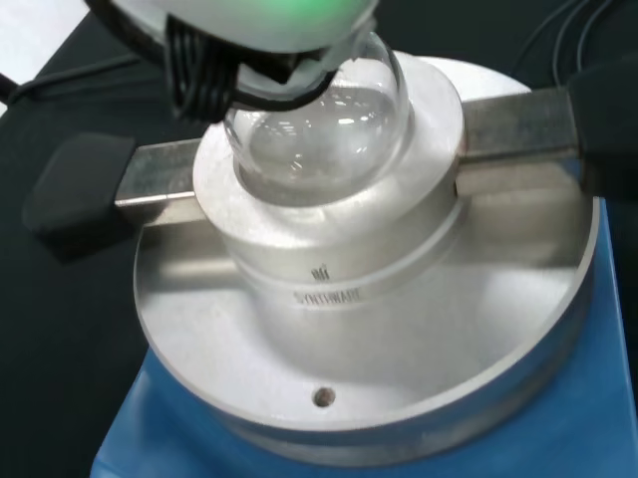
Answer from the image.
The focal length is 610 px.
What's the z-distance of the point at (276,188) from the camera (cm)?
15.8 centimetres.
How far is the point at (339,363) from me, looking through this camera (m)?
0.156 metres.
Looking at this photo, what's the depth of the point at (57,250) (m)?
0.188 metres.
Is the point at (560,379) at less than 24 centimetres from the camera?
Yes.
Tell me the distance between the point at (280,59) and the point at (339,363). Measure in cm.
7.8 centimetres.
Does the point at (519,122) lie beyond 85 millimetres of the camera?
Yes.
